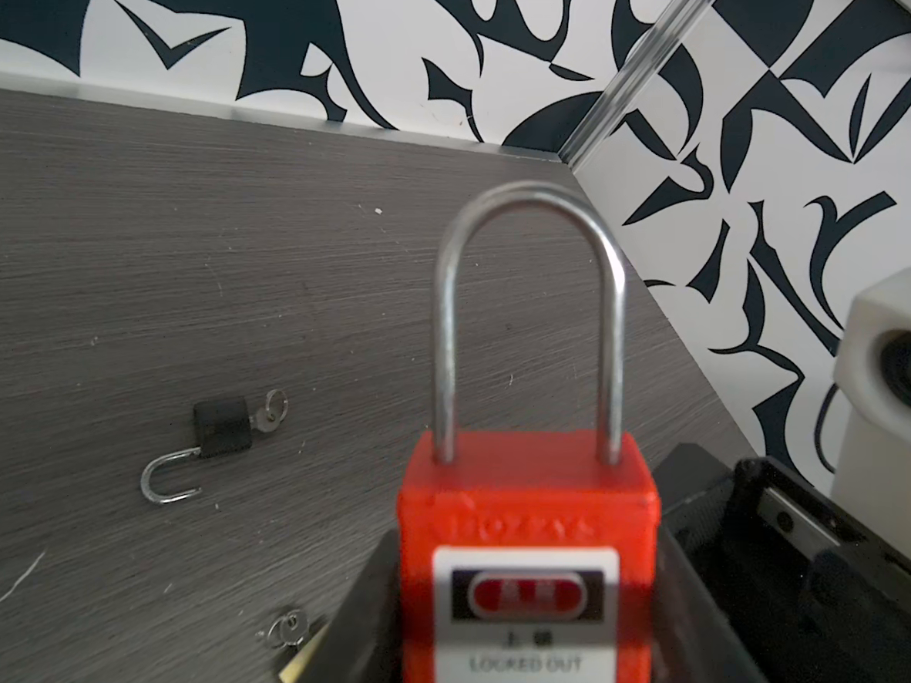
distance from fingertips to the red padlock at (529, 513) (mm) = 26
